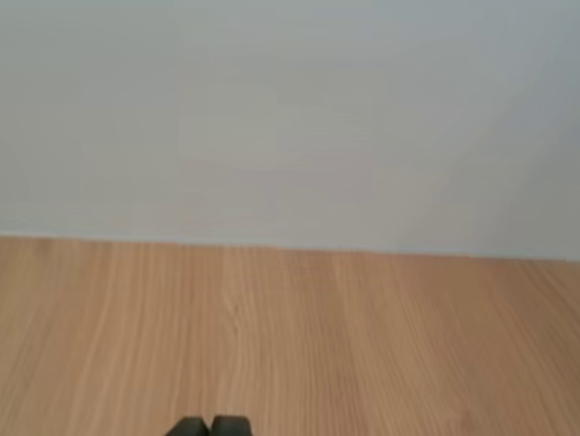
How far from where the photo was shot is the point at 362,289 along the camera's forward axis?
415 millimetres

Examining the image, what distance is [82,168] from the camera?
40.4cm

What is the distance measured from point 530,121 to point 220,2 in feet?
0.730

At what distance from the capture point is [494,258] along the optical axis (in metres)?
0.470

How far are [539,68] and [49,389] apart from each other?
1.184 ft

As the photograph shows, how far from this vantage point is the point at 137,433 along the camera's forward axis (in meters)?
0.293

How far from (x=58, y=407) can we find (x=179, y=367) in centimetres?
7.0

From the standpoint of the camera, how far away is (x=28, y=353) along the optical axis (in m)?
0.330

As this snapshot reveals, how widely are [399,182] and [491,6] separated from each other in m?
0.126

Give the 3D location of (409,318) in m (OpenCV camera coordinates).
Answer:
(0.081, 0.069, 0.394)

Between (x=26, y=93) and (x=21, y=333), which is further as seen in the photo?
(x=26, y=93)

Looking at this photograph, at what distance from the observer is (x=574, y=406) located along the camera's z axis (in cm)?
34.4

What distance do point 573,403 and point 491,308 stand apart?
0.088 meters

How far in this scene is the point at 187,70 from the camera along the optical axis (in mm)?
375

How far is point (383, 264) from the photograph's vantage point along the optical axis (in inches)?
17.48

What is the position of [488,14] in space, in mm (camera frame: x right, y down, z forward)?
(121, -123, 374)

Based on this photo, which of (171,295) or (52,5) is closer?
(52,5)

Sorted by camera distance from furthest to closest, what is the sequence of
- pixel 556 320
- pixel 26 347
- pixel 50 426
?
1. pixel 556 320
2. pixel 26 347
3. pixel 50 426

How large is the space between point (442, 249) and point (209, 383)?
0.744ft

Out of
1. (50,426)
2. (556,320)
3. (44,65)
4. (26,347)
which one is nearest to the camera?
(50,426)

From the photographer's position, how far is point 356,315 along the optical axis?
39.1cm

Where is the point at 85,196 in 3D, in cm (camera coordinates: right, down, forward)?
(-14.4, -1.5, 41.6)

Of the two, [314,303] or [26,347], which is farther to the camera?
[314,303]
